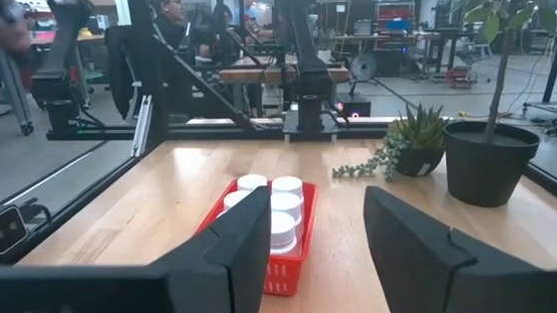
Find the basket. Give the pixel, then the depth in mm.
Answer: (282,274), 284 mm
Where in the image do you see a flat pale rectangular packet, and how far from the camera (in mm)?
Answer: The camera can't see the flat pale rectangular packet from here.
